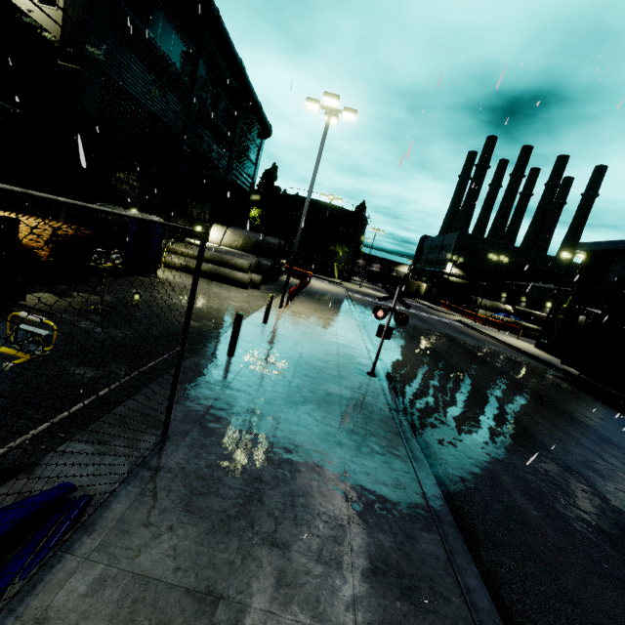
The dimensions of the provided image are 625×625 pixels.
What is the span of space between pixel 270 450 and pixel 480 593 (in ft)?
10.0

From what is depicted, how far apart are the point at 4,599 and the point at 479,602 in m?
4.31

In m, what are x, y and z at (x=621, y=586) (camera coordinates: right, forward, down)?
(4.45, 4.50, 3.94)

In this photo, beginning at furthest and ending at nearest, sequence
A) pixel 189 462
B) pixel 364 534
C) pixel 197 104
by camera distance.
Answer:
1. pixel 197 104
2. pixel 189 462
3. pixel 364 534

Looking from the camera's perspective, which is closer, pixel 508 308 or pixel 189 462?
pixel 189 462

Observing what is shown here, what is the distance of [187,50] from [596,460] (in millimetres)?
25824

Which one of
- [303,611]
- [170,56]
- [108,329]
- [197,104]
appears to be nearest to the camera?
[303,611]

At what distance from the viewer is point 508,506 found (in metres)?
5.61

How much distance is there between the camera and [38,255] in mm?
10266

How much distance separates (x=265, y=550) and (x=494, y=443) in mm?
7002

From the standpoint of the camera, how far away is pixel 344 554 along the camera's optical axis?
3.51 meters

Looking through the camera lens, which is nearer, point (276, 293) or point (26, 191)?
point (26, 191)

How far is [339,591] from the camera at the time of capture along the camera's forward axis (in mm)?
3100

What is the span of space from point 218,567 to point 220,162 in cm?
2785

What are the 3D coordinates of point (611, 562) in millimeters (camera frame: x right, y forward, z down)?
(4722, 4930, 3936)

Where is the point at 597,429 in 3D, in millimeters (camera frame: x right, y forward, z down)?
(10511, 11539, 4309)

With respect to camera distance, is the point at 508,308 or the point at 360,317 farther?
the point at 508,308

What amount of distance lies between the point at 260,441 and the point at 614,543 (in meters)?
6.36

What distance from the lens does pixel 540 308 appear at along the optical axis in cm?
4666

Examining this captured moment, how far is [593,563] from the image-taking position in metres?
4.78

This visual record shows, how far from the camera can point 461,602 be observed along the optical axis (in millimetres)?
3332

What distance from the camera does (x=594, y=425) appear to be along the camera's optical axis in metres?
11.9

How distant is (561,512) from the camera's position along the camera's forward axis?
19.2 ft
